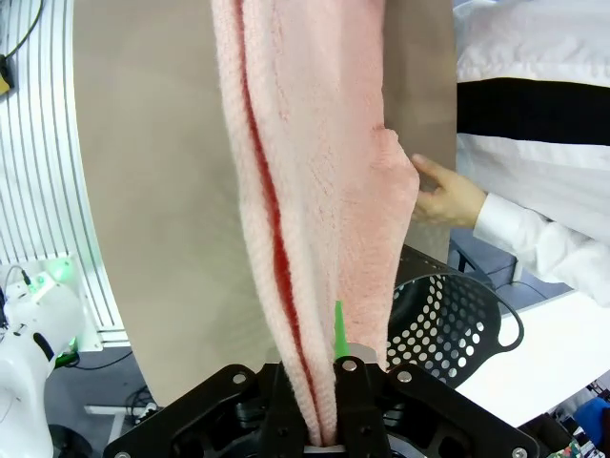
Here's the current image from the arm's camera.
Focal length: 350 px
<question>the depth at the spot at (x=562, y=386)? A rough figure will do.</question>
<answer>97 centimeters</answer>
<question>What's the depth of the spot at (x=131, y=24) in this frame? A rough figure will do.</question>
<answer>38 centimeters</answer>
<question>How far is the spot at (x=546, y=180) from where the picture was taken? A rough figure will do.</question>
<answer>37 centimeters</answer>
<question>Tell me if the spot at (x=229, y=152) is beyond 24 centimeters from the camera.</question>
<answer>yes</answer>
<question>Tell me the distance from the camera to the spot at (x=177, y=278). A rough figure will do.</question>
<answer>52 centimeters</answer>
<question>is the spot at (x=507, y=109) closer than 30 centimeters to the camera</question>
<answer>no</answer>
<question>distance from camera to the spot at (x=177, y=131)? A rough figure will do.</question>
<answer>45 centimeters</answer>
